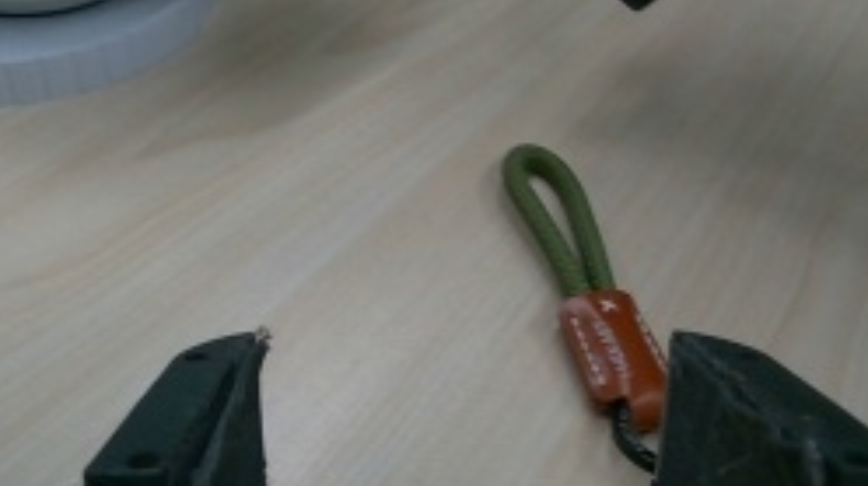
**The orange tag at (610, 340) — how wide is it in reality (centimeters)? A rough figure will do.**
2cm

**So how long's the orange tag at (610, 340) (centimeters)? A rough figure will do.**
4cm

